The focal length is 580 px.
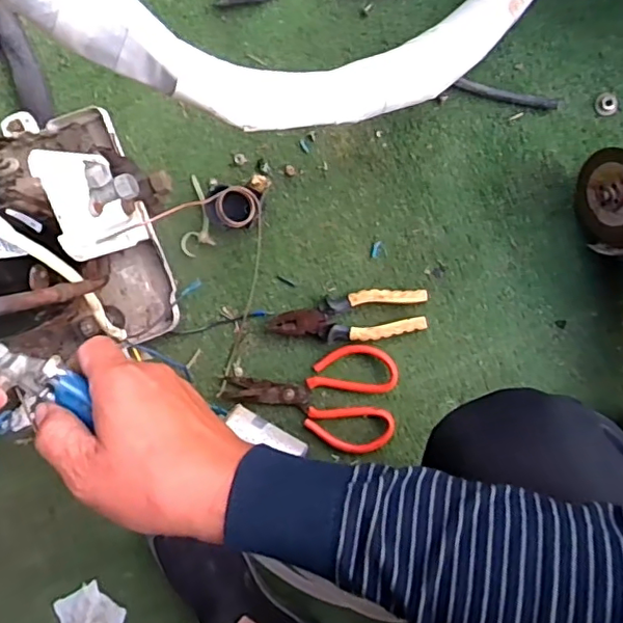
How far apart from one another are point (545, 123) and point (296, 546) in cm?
46.3

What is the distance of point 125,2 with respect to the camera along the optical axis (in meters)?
0.314

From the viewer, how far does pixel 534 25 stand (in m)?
0.547

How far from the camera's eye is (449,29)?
48.8cm

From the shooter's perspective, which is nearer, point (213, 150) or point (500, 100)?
point (500, 100)

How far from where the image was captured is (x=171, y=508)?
31.4cm

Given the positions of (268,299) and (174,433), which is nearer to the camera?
(174,433)

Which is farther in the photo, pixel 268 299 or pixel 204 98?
pixel 268 299

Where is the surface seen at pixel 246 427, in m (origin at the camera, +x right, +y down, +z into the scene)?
(-0.069, 0.124, 0.642)

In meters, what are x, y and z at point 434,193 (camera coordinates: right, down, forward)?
(0.129, -0.124, 0.592)

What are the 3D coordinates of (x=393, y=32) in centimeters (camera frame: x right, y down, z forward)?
(8.3, -28.4, 56.4)

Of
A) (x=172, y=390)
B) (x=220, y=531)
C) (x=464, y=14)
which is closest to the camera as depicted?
(x=220, y=531)

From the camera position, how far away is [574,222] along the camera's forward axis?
57.2 centimetres

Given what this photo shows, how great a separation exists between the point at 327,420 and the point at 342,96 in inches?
13.94

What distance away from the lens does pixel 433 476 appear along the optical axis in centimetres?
33.1

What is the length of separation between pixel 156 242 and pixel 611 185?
466mm

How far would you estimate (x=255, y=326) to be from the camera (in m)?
0.666

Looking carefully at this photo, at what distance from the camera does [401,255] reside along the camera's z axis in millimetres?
619

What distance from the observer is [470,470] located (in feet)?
1.312

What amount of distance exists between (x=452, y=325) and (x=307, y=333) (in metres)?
0.158

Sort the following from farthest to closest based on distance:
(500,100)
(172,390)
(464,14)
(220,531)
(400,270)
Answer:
(400,270)
(500,100)
(464,14)
(172,390)
(220,531)

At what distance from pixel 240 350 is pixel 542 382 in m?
0.341
